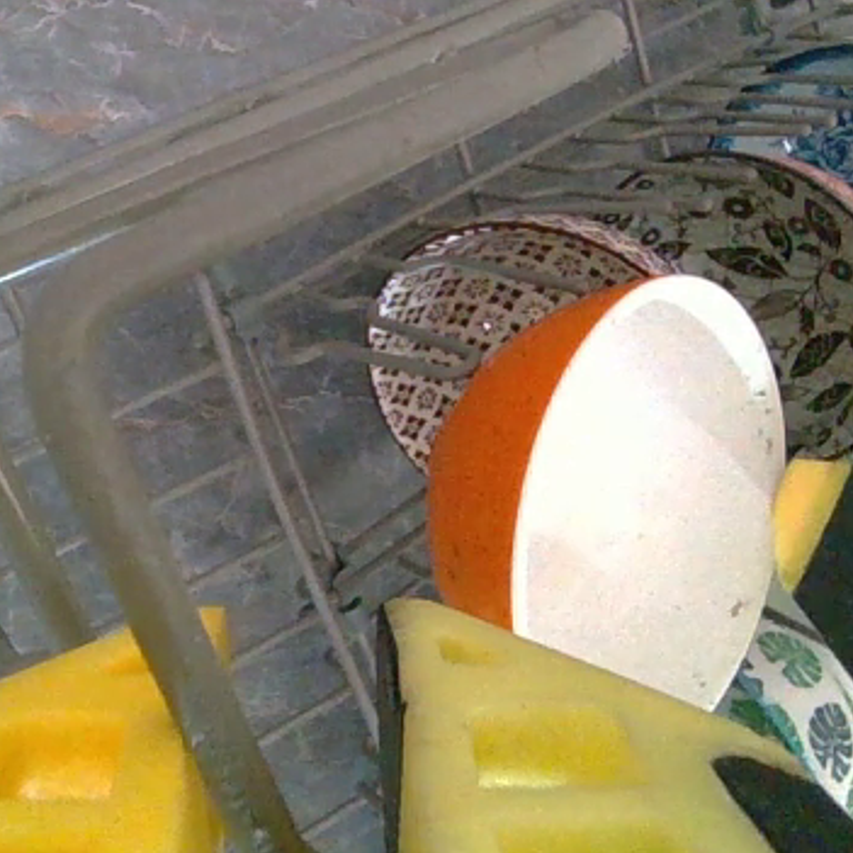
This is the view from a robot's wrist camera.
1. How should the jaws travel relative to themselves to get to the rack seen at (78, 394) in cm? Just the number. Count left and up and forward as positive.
[+1.6, +3.8, -1.4]
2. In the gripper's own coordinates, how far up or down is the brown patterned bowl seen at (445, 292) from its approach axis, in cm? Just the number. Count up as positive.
-5.9
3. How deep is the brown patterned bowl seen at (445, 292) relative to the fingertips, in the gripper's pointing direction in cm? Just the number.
20.8
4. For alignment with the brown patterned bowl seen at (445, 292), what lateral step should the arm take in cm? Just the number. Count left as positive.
-4.0
